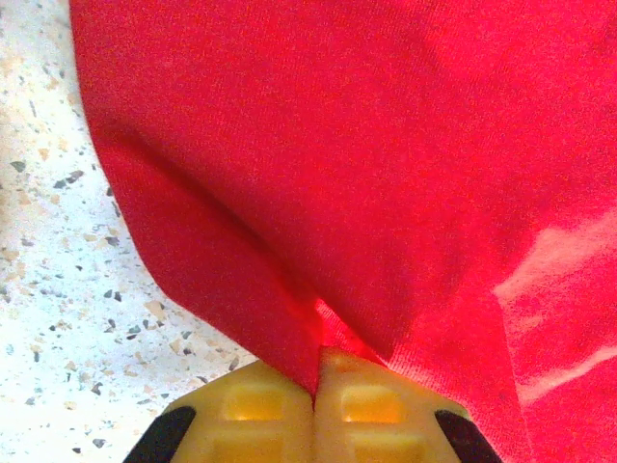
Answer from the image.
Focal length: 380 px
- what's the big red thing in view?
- It's a piece of red fabric.
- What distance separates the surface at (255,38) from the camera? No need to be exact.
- 8 centimeters
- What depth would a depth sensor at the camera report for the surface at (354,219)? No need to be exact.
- 9 centimeters
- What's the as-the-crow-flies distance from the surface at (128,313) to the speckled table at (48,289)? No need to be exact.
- 2 centimeters
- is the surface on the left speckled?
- Yes, it's pale with scattered darker and tan flecks.
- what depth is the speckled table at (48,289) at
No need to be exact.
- 9 centimeters
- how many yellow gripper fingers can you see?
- There are two yellow gripper fingers.
